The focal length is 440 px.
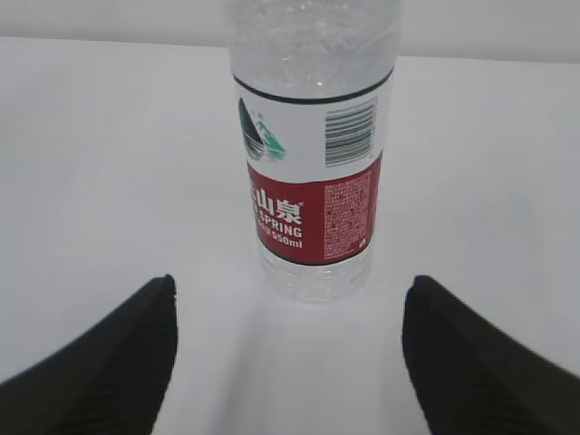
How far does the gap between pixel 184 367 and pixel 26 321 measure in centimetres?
9.2

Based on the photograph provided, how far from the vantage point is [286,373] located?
20.9 cm

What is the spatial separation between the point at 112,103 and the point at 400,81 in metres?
0.259

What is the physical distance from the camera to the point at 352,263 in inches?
8.66

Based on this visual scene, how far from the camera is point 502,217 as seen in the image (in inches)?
10.85

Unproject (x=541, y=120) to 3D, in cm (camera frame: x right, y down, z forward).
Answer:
(19.3, -6.2, 34.8)

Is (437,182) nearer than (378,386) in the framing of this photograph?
No

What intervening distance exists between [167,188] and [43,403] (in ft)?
0.831

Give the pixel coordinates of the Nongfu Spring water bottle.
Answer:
(313,154)

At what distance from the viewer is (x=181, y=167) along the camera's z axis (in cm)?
32.8

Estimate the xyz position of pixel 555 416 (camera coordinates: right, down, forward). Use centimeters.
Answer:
(3.7, 3.0, 6.3)

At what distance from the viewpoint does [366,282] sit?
0.245m

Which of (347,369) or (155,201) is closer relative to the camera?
(347,369)

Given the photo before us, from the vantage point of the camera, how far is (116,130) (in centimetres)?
36.7

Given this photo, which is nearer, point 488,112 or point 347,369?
point 347,369

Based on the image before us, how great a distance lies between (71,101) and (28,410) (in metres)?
0.395

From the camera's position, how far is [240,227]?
28.0cm

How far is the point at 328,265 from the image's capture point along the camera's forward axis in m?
0.214
